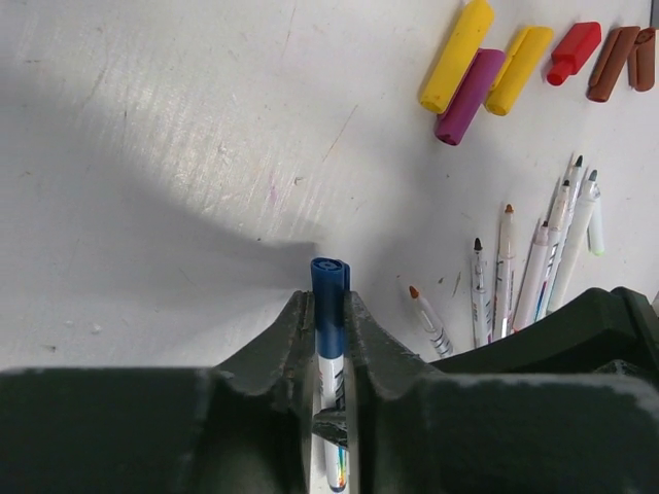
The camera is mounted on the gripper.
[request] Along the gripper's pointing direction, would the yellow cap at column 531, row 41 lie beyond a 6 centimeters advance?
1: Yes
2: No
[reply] 1
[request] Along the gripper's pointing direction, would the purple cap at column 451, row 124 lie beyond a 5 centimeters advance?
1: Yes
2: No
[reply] 1
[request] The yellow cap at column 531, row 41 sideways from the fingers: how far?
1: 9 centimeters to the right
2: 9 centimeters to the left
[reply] 1
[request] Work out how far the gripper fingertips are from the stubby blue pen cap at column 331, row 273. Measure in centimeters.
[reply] 2 centimeters
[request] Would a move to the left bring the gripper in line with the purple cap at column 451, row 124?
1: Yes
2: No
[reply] 2
